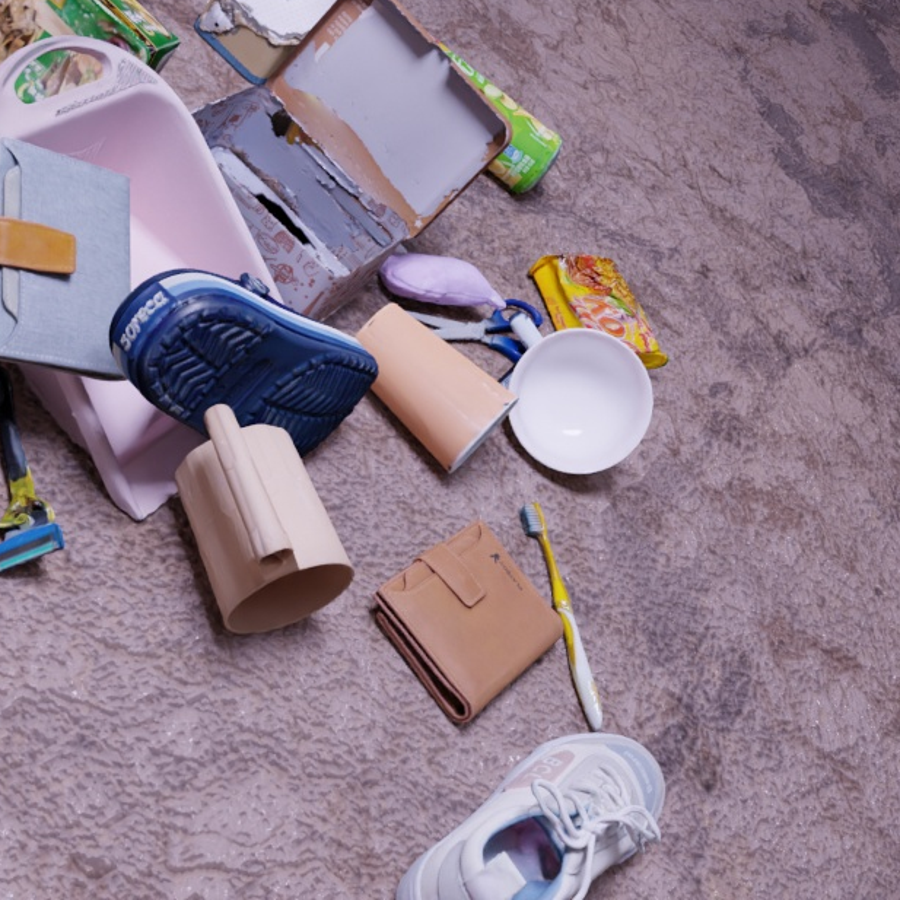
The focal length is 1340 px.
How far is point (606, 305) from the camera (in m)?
1.234
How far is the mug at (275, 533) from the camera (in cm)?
81.2
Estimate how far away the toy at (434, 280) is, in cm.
113.9
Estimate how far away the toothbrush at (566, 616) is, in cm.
99.5
